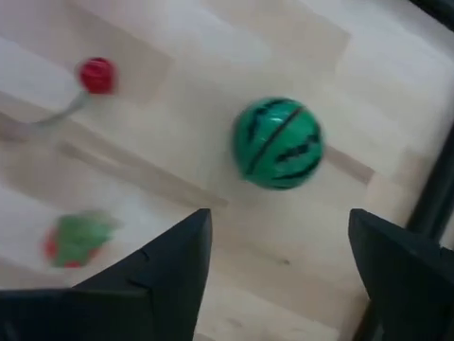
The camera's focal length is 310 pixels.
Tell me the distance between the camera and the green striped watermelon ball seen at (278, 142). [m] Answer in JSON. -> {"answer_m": 0.182}
